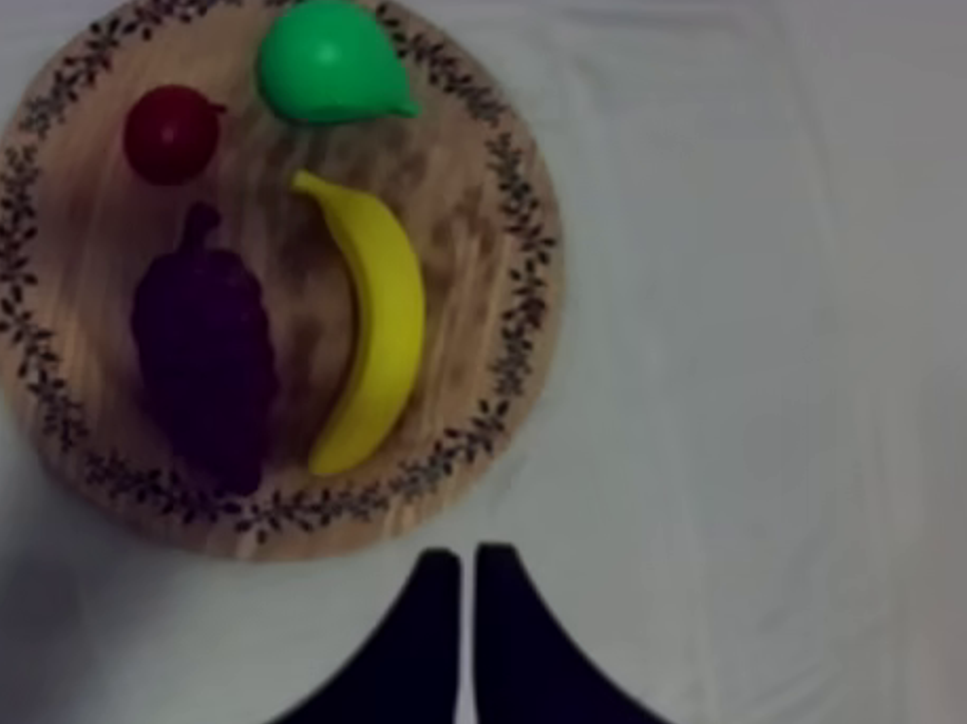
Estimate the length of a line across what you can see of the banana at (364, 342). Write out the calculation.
Actual span: about 12.8 cm
Edge pixels: (357, 190), (371, 457)
Apparent span = sqrt((371 - 357)^2 + (457 - 190)^2) = 267 px
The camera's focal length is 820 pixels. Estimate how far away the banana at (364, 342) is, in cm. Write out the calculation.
Depth = focal length * actual span / apparent span = 820 * 12.8 / 267 = 39.3 cm
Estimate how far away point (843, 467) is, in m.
0.540
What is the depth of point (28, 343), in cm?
33.2
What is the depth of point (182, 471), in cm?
36.0
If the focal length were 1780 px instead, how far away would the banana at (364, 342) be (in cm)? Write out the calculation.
Depth = focal length * actual span / apparent span = 1780 * 12.8 / 267 = 85.3 cm
